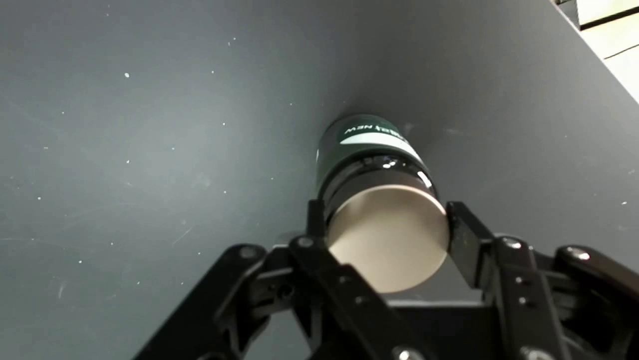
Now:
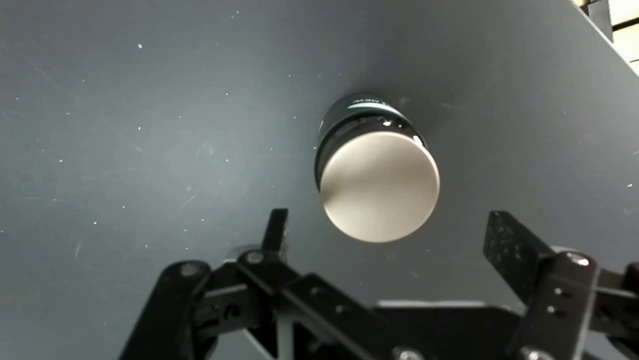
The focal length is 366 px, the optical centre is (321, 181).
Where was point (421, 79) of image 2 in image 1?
[423, 105]
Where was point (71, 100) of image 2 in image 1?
[50, 134]
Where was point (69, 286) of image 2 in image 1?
[54, 328]
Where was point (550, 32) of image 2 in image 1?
[551, 56]
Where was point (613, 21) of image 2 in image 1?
[580, 20]
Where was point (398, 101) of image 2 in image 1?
[403, 127]
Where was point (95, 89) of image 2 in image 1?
[76, 122]
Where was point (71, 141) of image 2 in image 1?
[51, 177]
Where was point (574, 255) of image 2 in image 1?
on the gripper
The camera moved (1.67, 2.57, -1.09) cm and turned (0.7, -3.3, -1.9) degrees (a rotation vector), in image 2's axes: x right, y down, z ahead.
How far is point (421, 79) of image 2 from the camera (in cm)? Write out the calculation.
Match in image 1: (423, 105)
Lens distortion: small
With the camera's turn undone = (423, 105) rotated by (-0.7, 3.3, 1.9) degrees = (448, 112)
Shift in y = 112 - 79 = 33 px
Pixels from centre = 112 - 181 = -69 px
Depth = (focal length · move down - pixels from centre · move ahead) / shift = (366 · 2.57 - (-69) · (-1.09)) / 33 = (940.62 - 75.21) / 33 = 865.41 / 33 = 26.2 cm
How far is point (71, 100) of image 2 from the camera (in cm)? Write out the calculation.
Match in image 1: (50, 134)
Lens distortion: small
With the camera's turn undone = (50, 134) rotated by (-0.7, 3.3, 1.9) degrees = (83, 132)
Shift in y = 132 - 100 = 32 px
Pixels from centre = 132 - 181 = -49 px
Depth = (focal length · move down - pixels from centre · move ahead) / shift = (366 · 2.57 - (-49) · (-1.09)) / 32 = (940.62 - 53.41) / 32 = 887.21 / 32 = 27.7 cm
